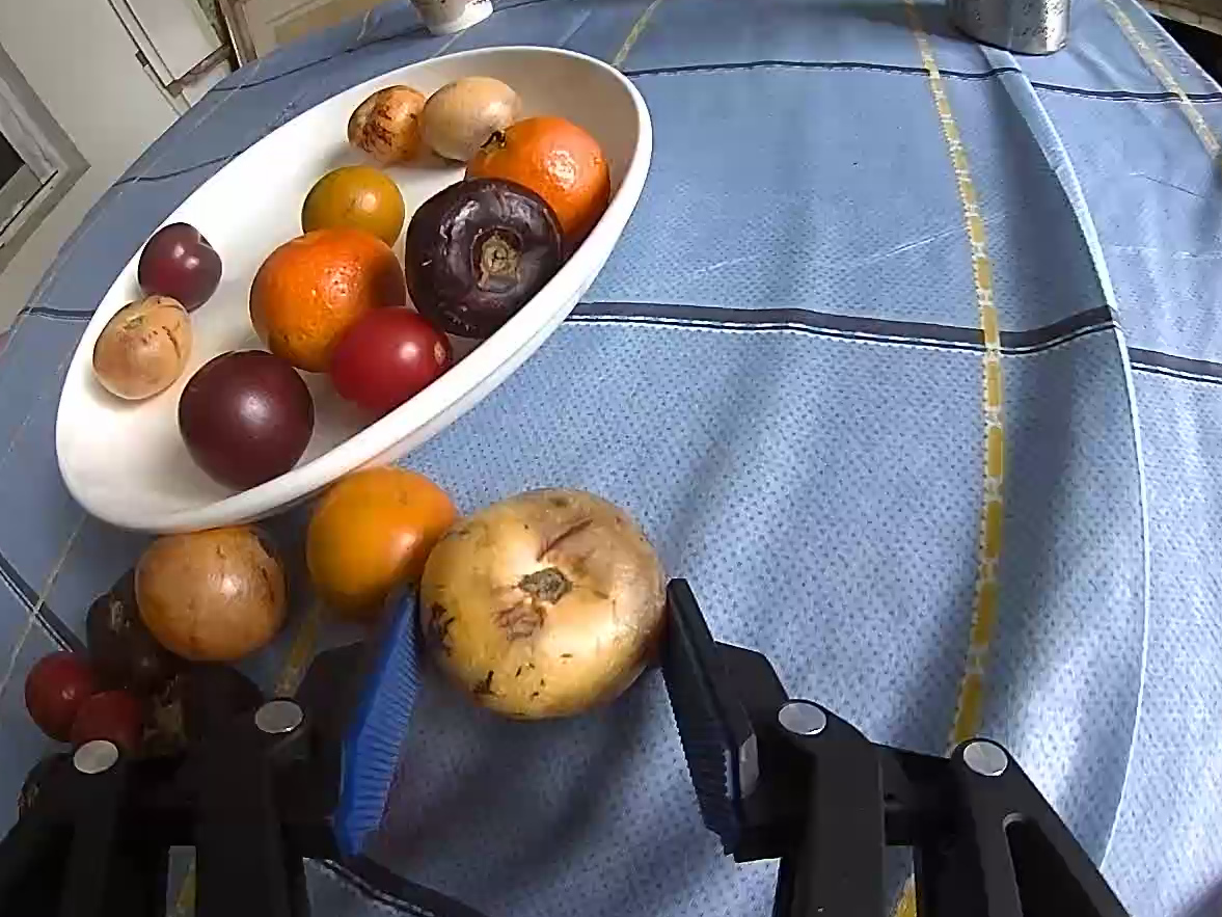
From the image, the width of the large yellow-brown fruit at (542, 596) is estimated at 4.2 cm.
Seen from the camera, the large yellow-brown fruit at (542, 596) lies at a depth of 10.3 cm.
Measured point to point, the large yellow-brown fruit at (542, 596) and the white oval plate at (121, 455) are 18.6 cm apart.
